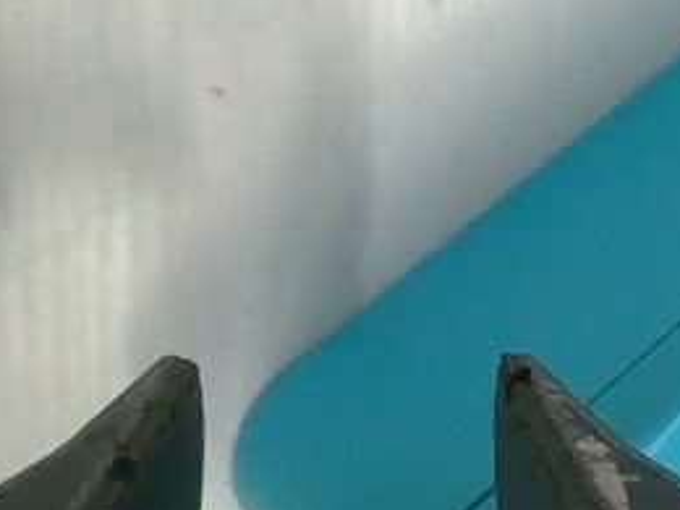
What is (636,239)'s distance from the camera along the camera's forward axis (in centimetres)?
19.4

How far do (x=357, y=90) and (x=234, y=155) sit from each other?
2.5 cm

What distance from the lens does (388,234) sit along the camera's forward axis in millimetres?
205

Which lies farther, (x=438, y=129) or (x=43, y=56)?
(x=438, y=129)

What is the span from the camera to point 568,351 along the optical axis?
0.182m

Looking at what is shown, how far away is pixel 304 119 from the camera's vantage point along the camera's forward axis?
0.616ft

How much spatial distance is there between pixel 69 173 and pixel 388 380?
0.063 meters

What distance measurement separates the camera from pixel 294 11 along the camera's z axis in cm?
17.9

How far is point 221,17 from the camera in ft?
0.567

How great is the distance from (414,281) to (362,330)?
0.045 ft

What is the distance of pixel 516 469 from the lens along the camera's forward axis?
0.406 ft

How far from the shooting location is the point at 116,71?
167 mm

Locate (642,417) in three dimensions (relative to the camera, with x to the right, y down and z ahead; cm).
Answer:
(4.5, 2.4, 16.9)

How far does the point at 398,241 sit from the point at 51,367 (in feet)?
0.217

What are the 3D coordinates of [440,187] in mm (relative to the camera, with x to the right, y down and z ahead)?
(19, -13, 208)

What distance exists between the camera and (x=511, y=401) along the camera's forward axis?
0.127m

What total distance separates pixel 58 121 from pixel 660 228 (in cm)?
10.2

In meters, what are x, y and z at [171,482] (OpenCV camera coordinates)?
(-0.018, 0.024, 0.122)

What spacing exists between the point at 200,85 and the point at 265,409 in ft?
0.196

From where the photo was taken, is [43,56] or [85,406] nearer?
[43,56]
